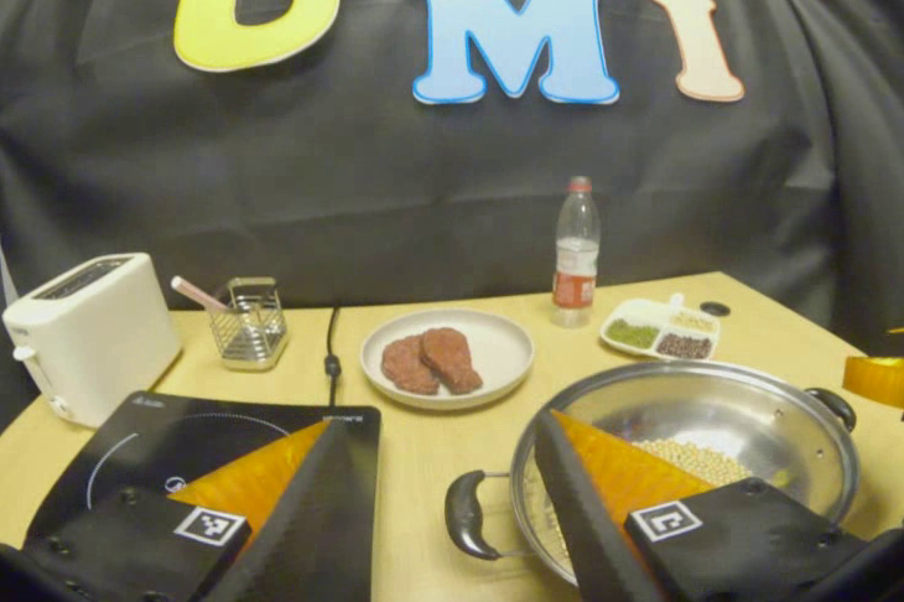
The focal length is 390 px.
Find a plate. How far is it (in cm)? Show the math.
Location: (497, 340)
Endpoints: (360, 359), (533, 359)
Apparent span = 533 - 360 = 173 px
True span: about 21.3 cm
Distance = focal length * true span / apparent span = 390 * 21.3 / 173 = 48.0 cm
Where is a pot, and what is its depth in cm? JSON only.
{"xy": [711, 404], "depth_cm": 27.4}
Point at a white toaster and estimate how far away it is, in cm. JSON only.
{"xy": [105, 346], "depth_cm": 32.4}
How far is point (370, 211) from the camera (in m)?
0.603
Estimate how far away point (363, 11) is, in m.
0.514
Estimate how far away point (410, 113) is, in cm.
56.0
